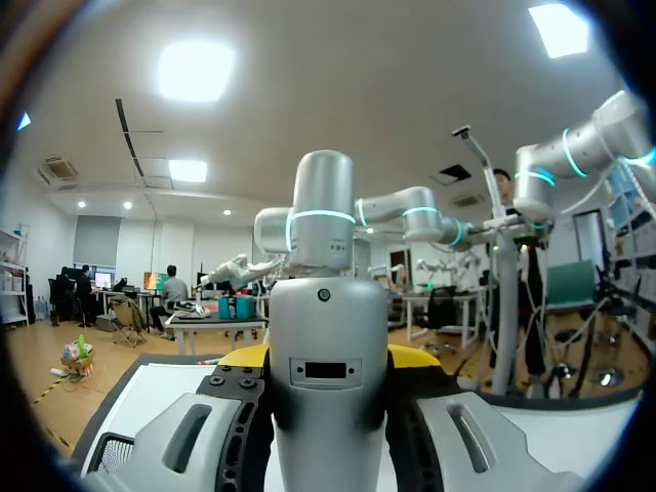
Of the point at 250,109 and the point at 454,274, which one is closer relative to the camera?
the point at 250,109

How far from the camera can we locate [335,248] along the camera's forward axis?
296 mm

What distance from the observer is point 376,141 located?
2.34 metres

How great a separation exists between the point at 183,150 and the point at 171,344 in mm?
2849

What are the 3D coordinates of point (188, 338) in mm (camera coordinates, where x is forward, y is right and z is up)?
(2695, -2306, -1352)

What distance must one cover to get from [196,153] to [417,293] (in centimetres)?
408.4

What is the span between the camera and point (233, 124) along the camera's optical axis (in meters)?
1.85

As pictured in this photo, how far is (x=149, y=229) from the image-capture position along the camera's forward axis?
3.54m

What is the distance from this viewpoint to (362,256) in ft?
17.26

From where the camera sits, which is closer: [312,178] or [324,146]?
[312,178]

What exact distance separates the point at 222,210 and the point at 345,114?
3217 millimetres

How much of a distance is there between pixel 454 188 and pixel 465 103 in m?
2.15

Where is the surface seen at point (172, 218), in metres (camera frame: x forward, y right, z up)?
(3.890, -3.631, 0.791)

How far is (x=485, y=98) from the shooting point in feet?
4.31

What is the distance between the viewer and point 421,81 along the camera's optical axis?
1.34m

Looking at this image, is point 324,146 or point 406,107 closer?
point 406,107

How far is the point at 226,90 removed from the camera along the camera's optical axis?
1.36 m
